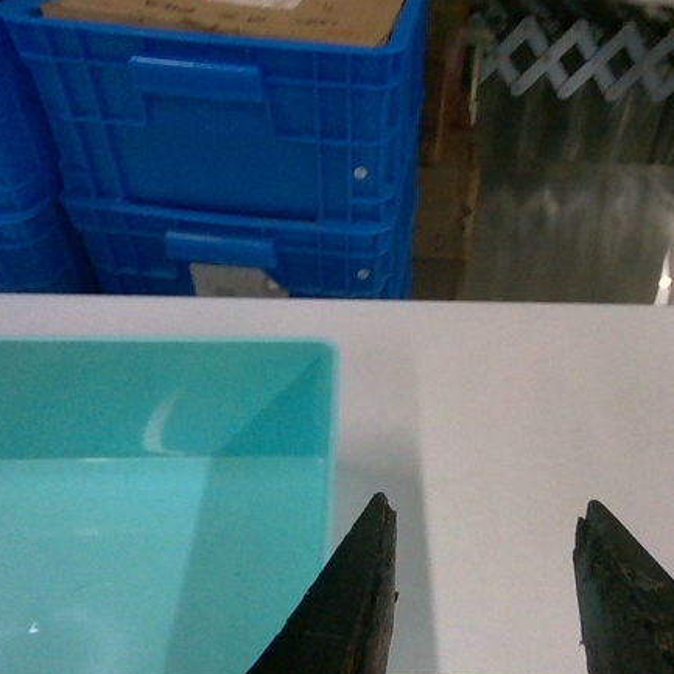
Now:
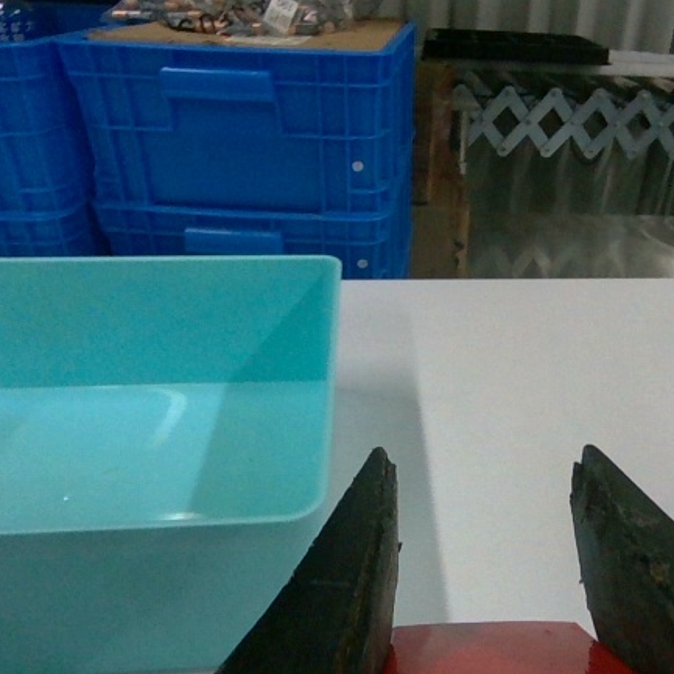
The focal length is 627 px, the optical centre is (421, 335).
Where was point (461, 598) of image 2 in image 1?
out of view
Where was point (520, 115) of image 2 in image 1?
[539, 51]
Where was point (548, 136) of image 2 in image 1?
[568, 74]
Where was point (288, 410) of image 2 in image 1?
[279, 499]
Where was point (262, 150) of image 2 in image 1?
[251, 151]
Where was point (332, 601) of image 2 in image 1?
on the gripper
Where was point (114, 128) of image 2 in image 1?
[79, 120]
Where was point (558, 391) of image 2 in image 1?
[574, 471]
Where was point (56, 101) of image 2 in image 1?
[9, 88]
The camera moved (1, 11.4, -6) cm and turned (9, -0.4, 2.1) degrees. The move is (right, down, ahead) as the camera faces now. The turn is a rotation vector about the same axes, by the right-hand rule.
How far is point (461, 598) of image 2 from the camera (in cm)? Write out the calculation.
In image 1: out of view, so can't triangulate
Depth by eye: about 31.6 cm
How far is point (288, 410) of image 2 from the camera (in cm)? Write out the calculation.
In image 1: (279, 499)
Lens distortion: small
Corrected for the turn = (279, 499) rotated by (-9, 0.4, -2.1) degrees = (284, 615)
Shift in y = 615 - 410 = 205 px
Pixels from centre = 615 - 335 = 280 px
Depth = (focal length * move down - pixels from centre * move ahead) / shift = (627 * 11.4 - 280 * (-6)) / 205 = (7147.8 - (-1680)) / 205 = 8827.8 / 205 = 43.1 cm
